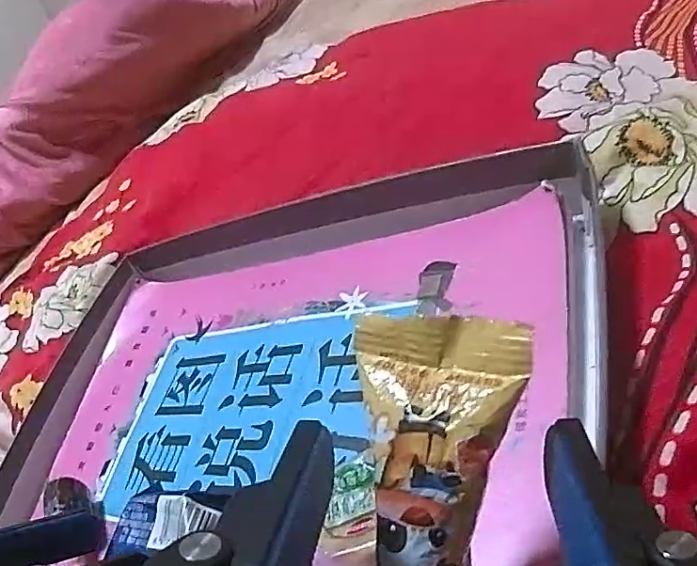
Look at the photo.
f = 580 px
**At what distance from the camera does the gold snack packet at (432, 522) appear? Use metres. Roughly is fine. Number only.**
0.11

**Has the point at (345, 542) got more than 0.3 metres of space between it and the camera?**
no

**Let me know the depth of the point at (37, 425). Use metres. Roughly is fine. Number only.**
0.30

